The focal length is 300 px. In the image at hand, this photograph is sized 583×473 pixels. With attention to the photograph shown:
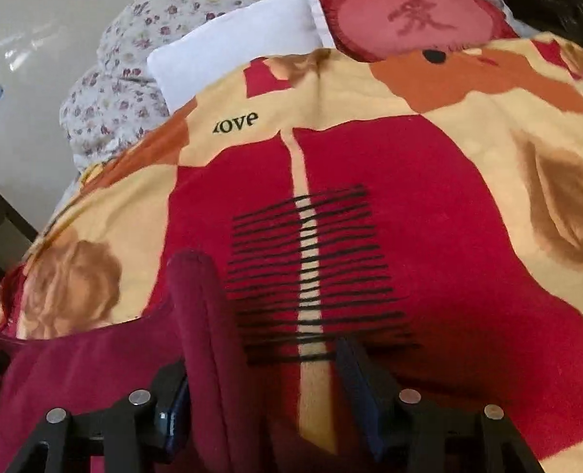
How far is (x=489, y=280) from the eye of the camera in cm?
13.5

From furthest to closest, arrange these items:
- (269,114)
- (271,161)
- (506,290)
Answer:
(269,114) → (271,161) → (506,290)

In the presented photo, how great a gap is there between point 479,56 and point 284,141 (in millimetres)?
287

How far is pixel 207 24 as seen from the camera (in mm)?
520

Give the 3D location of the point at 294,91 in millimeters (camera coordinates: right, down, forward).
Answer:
(6, -154, 289)

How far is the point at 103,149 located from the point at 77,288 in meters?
0.647

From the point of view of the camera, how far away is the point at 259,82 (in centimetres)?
31.9

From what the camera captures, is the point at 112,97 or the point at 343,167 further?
the point at 112,97

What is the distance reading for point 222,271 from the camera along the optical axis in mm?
213

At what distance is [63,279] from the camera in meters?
0.243

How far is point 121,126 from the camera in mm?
647

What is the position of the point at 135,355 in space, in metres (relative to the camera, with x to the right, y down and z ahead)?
(-0.083, 0.062, 0.133)

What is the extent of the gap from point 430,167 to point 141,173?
27.9 cm

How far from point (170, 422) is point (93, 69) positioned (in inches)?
36.57

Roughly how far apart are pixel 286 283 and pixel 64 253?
259mm

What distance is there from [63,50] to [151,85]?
1.914ft

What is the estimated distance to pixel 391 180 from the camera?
20.1cm

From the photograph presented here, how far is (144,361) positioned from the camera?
0.129 metres

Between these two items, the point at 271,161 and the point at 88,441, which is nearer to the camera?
the point at 88,441

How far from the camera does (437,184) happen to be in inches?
7.27

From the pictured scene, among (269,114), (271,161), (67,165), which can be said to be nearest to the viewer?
(271,161)

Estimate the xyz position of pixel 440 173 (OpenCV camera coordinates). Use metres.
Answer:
(0.106, -0.046, 0.188)
